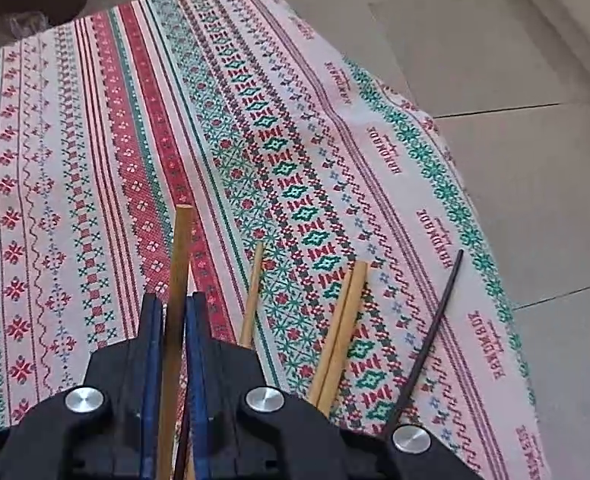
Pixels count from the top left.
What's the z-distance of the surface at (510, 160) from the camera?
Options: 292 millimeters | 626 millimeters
626 millimeters
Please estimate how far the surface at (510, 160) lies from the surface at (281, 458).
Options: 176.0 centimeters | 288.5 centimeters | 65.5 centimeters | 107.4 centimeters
65.5 centimeters
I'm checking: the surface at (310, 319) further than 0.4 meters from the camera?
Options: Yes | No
No
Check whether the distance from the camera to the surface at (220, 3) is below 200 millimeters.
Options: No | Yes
No
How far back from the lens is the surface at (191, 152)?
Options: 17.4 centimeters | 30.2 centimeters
30.2 centimeters
